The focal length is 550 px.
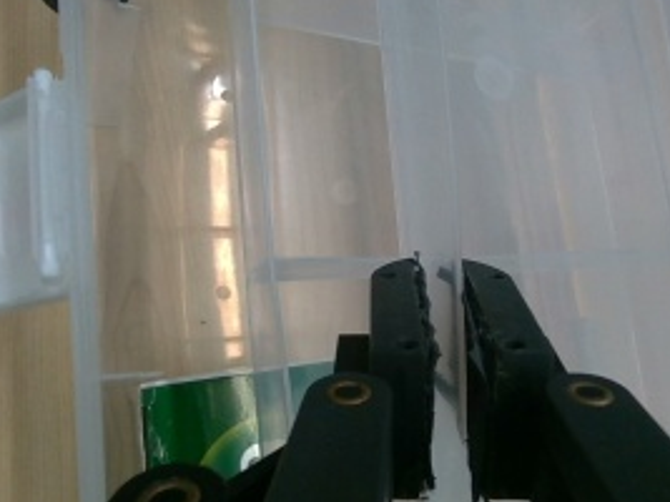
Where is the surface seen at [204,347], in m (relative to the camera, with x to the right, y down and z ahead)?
(-0.062, 0.047, 0.267)

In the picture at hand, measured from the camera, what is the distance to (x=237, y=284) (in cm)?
28.1

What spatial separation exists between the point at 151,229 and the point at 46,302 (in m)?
0.102

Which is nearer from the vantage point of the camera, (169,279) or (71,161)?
(71,161)

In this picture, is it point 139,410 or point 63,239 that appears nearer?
point 63,239

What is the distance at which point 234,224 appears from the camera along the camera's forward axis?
0.288m

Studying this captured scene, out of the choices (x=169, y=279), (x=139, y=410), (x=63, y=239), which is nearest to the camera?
(x=63, y=239)

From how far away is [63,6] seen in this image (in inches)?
6.98

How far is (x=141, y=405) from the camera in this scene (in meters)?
0.242

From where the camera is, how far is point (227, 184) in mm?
292

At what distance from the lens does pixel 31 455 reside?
9.05 inches

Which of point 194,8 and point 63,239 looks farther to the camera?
point 194,8

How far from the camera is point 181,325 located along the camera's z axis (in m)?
0.266

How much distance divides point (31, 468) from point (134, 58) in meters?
0.194

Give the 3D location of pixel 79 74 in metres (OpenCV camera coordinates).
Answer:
(-0.077, -0.054, 0.175)

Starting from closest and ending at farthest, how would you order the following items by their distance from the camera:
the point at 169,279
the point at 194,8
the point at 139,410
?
the point at 139,410 → the point at 169,279 → the point at 194,8

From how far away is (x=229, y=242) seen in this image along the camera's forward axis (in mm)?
285

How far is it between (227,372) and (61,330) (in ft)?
0.239

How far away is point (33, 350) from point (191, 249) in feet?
0.260

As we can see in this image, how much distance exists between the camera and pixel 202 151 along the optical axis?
29.1cm

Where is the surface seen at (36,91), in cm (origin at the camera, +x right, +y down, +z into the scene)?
(-8.6, -4.6, 16.9)

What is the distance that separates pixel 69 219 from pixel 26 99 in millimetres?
52
